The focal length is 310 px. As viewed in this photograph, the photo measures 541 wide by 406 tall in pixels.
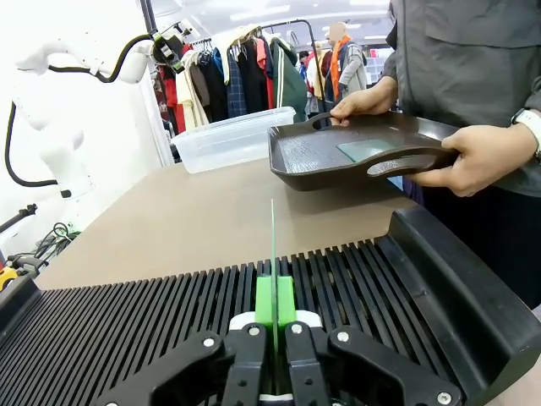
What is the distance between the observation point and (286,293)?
14.8 centimetres

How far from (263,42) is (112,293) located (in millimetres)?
1863

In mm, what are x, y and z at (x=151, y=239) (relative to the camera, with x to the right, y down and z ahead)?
(-176, 44, 426)

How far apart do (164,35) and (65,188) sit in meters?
0.56

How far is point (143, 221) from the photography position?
514 millimetres

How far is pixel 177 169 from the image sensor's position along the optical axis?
0.90 metres

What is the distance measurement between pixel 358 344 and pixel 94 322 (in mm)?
236

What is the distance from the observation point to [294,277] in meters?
0.25

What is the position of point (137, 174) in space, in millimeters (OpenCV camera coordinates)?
(-903, -240, 1923)

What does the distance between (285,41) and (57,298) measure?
6.413 feet

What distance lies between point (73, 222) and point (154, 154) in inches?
49.75

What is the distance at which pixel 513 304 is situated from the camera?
127mm

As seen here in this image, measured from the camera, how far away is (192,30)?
78.1cm

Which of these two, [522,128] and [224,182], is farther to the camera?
[224,182]

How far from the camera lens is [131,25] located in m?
1.82

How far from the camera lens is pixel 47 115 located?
0.74m

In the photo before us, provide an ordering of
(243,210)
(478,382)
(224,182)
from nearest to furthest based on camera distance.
(478,382), (243,210), (224,182)

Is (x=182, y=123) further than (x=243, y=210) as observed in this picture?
Yes

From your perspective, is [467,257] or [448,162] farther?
[448,162]

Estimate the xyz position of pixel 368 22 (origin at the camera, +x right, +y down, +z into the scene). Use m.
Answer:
(2.556, -4.880, 6.595)

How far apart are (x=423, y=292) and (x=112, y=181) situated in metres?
2.13

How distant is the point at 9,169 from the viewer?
73.6 cm

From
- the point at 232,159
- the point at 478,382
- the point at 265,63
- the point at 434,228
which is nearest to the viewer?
the point at 478,382
